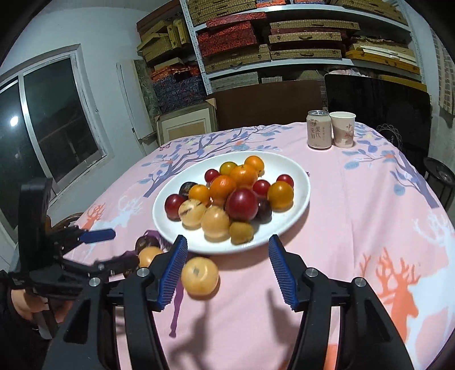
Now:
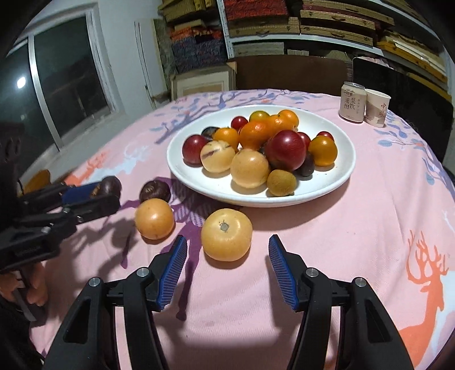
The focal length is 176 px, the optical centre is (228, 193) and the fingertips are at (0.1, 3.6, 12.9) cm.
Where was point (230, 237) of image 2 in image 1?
[200, 279]
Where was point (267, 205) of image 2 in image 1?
[229, 252]
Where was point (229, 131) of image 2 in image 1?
[200, 188]
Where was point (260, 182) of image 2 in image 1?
[225, 232]
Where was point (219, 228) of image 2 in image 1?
[192, 273]
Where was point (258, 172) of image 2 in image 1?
[221, 226]
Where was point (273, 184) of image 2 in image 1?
[233, 234]
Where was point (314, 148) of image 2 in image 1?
[271, 195]
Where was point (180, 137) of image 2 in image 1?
[162, 195]
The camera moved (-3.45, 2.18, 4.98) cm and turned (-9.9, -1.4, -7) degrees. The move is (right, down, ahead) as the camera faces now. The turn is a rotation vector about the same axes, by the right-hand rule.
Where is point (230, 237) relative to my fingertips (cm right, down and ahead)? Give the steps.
Match in image 1: (200, 279)
Lens distortion: too large to triangulate
Depth by eye ≈ 12.5 cm
Right of the camera = (x − centre x) × depth ÷ focal length = (230 − 228) × 12.5 ÷ 176 = 0.1 cm
Down from the camera = (y − centre y) × depth ÷ focal length = (237 − 193) × 12.5 ÷ 176 = 3.1 cm
From the fingertips = (right, down, depth) − fingertips = (0.1, 3.1, 12.5) − (0.1, 3.6, 12.9) = (0.0, -0.5, -0.4) cm
Between the fingers? yes
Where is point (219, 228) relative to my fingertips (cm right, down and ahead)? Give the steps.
Match in image 1: (192, 273)
Lens distortion: too large to triangulate
Depth by eye ≈ 13.1 cm
Right of the camera = (x − centre x) × depth ÷ focal length = (219 − 228) × 13.1 ÷ 176 = -0.7 cm
Down from the camera = (y − centre y) × depth ÷ focal length = (228 − 193) × 13.1 ÷ 176 = 2.6 cm
From the fingertips = (right, down, depth) − fingertips = (-0.7, 2.6, 13.1) − (0.1, 3.6, 12.9) = (-0.8, -1.0, 0.2) cm
Between the fingers? yes
